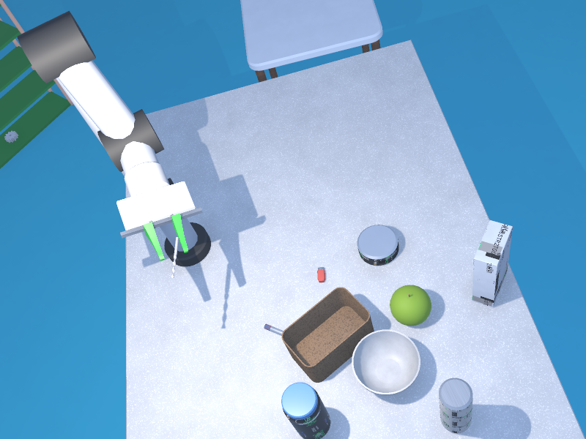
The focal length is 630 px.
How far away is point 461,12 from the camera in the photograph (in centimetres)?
260.3

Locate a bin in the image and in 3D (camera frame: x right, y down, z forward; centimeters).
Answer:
(327,334), at (6.9, 22.7, 124.5)

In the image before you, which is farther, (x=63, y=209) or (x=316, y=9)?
(x=63, y=209)

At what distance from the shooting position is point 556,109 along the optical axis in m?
2.216

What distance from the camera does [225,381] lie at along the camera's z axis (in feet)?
4.062

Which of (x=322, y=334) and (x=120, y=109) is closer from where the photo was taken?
(x=120, y=109)

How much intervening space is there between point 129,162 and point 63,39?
21.5 centimetres

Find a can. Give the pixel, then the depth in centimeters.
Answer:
(378, 245), 129.8 centimeters

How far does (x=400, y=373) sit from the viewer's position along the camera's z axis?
116.8 cm

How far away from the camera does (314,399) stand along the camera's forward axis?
1041 mm

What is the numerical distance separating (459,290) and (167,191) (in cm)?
60.6

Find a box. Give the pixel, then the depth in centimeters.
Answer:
(491,263), 108.1 centimeters

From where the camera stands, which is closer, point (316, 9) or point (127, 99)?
point (316, 9)

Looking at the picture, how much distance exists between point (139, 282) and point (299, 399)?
54.0 cm

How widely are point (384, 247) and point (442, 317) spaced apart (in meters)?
0.183

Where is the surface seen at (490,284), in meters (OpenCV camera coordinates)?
(0.358, 0.117, 1.138)

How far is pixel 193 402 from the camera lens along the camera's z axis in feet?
4.028

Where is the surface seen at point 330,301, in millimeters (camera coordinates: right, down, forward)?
(74, 161, 1228)

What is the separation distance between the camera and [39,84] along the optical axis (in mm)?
2701

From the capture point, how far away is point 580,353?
1.725 meters
